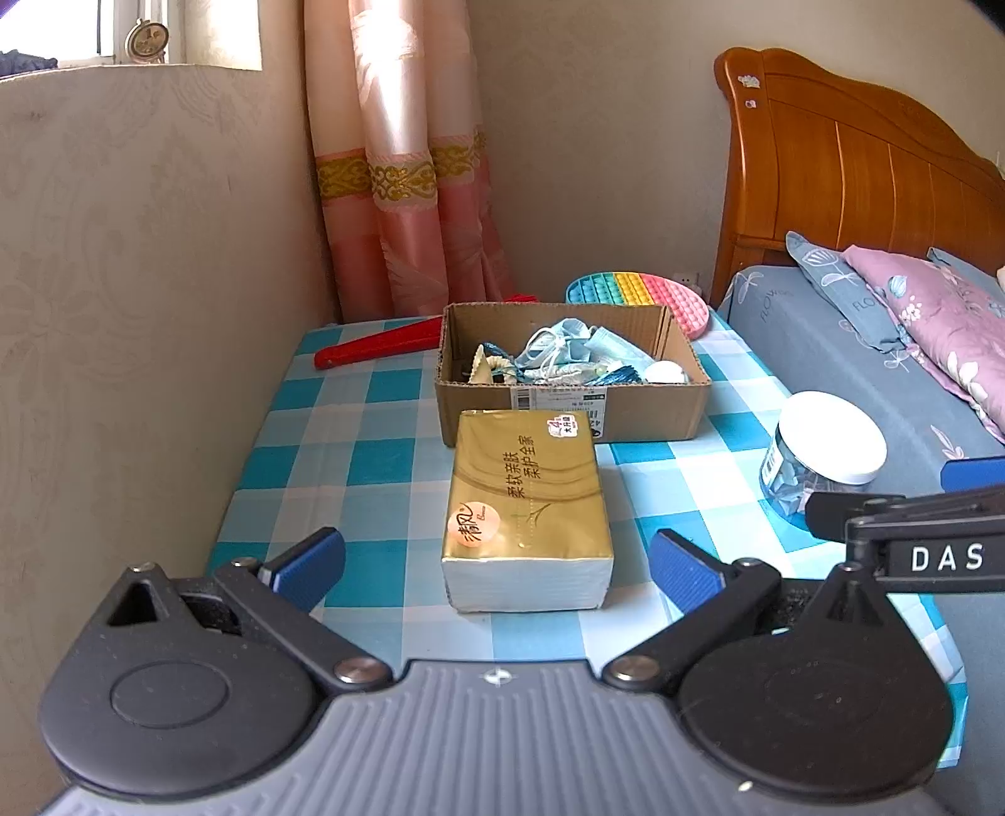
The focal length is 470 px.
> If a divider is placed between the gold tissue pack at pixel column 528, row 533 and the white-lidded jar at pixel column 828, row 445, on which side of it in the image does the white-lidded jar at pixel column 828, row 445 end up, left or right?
right
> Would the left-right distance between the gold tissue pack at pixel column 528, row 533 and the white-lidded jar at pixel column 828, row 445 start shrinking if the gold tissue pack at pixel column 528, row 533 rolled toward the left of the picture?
no
